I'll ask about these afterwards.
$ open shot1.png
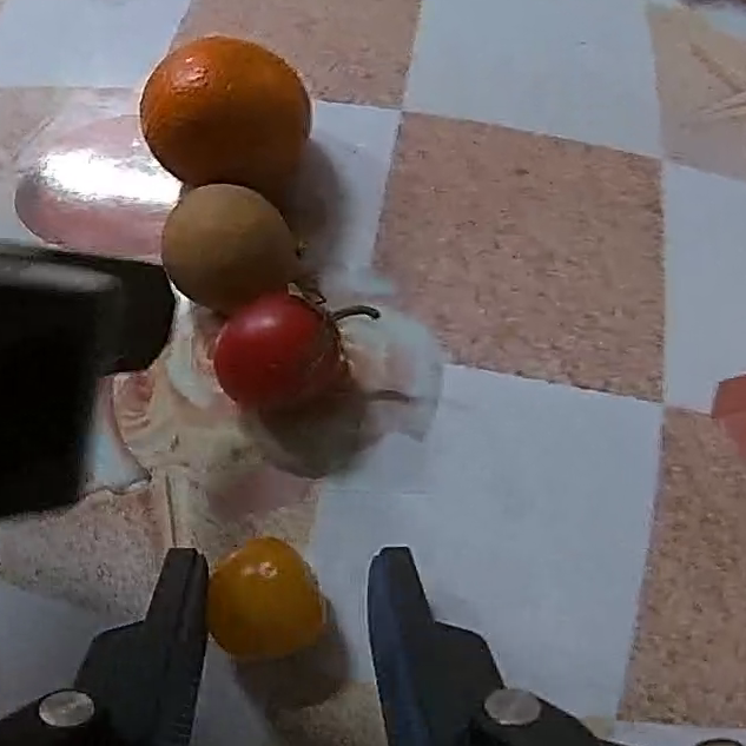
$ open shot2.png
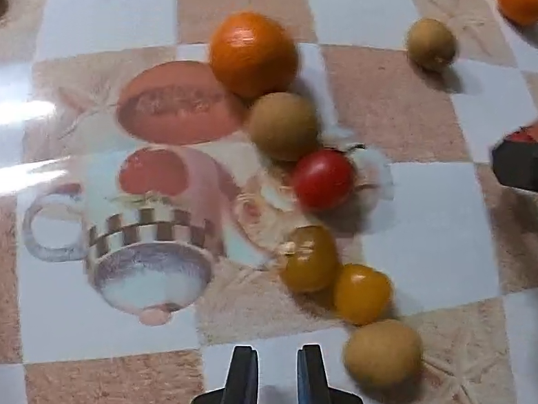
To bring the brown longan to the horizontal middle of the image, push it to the left.
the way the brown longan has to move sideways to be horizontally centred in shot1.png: right.
